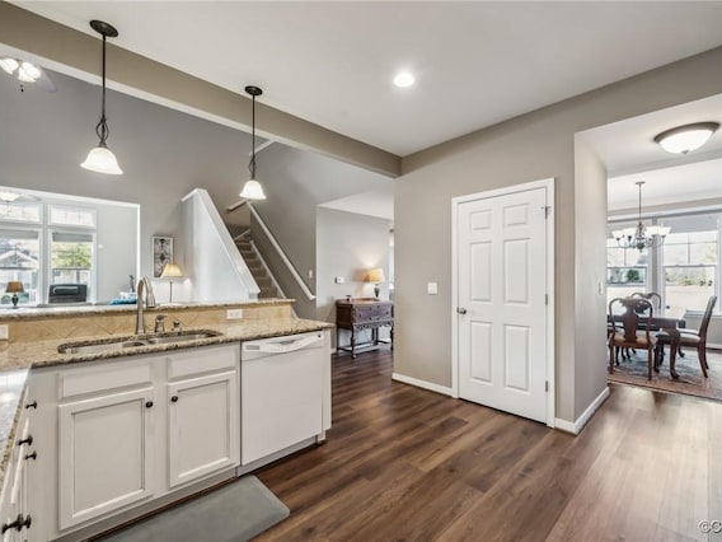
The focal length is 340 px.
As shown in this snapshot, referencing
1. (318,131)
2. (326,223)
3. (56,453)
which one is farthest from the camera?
(326,223)

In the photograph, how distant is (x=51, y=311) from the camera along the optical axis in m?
2.19

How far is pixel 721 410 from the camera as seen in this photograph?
3103 millimetres

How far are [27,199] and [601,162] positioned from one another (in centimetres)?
988

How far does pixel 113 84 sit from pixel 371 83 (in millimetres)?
1744

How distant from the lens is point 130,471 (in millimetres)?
1830

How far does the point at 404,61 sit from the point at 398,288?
8.24 feet

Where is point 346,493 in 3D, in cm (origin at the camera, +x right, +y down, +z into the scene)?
(-8, 133, 207)

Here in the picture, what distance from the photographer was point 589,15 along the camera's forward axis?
1.92 m

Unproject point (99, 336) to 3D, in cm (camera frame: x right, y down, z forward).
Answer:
(-163, 41, 221)

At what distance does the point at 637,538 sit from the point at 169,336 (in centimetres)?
290

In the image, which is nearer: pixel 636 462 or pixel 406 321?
pixel 636 462

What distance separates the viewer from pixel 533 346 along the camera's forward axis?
9.93 feet

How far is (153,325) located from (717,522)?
3549 millimetres

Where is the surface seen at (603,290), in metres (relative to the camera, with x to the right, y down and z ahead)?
(2.51, 0.21, 3.50)

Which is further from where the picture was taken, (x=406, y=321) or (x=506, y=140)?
(x=406, y=321)

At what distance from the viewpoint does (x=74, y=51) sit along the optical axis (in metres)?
2.14

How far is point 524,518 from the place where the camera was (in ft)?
6.00

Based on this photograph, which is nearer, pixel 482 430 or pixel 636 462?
pixel 636 462

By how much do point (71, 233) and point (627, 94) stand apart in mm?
10101

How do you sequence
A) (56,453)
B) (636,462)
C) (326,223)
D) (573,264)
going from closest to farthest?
(56,453)
(636,462)
(573,264)
(326,223)

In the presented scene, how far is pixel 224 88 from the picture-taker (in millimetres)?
2744

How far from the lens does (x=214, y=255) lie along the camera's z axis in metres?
5.69
